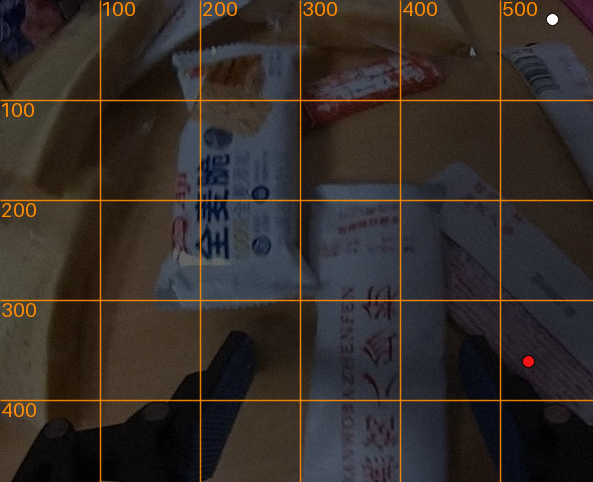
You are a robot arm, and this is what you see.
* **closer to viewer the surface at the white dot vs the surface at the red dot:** The surface at the red dot
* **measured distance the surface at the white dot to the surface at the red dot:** 8.9 inches
